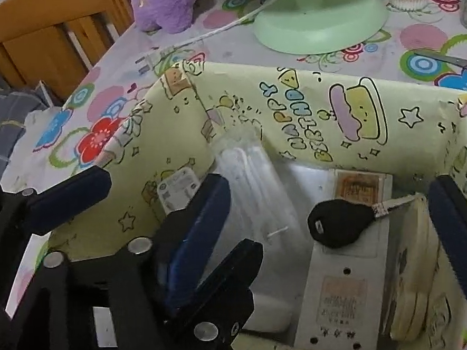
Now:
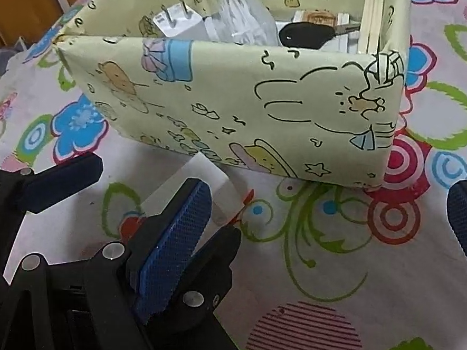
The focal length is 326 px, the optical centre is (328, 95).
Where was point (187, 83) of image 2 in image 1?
out of view
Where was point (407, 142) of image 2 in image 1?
hidden
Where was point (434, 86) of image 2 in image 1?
out of view
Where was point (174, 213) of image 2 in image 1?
on the gripper
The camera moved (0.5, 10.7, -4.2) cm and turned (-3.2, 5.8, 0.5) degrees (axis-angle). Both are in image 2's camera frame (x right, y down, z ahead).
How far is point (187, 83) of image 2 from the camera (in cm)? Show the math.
Match in image 1: out of view, so can't triangulate
Depth ≈ 13.4 cm
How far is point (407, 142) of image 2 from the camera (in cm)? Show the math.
Match in image 1: hidden, so can't triangulate
Depth ≈ 20.4 cm
